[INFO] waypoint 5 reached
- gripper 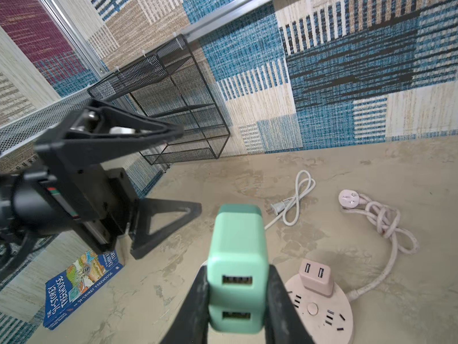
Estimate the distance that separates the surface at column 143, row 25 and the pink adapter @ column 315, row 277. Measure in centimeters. 70.7 centimeters
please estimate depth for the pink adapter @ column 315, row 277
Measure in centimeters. 26.2 centimeters
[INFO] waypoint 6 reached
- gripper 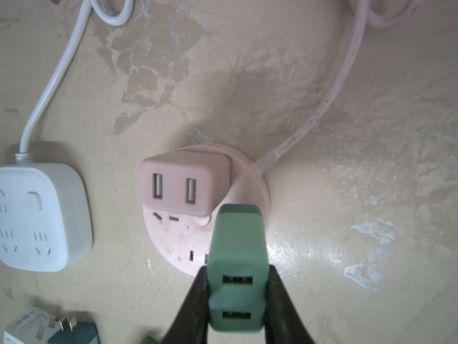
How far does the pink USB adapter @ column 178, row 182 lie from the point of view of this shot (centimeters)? 9.6 centimeters
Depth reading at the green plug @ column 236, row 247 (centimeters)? 8.2 centimeters
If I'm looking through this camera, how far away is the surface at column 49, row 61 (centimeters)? 18.9 centimeters
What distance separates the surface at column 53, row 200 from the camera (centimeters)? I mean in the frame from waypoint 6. 17.8 centimeters
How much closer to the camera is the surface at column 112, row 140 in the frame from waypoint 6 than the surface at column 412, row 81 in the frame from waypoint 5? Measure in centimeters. 21.6 centimeters
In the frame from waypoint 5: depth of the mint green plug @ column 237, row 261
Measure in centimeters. 7.8 centimeters
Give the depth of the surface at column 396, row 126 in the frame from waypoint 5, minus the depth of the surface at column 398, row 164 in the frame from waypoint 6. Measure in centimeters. 33.2 centimeters
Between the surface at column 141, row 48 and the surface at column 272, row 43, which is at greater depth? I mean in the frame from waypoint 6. The surface at column 141, row 48
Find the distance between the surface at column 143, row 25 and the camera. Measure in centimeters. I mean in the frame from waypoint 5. 55.9 centimeters
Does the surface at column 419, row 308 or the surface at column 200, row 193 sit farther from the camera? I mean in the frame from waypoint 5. The surface at column 200, row 193
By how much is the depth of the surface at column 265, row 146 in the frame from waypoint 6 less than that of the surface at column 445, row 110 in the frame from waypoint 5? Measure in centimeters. 25.4 centimeters
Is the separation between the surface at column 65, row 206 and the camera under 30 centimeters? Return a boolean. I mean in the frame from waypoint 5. True
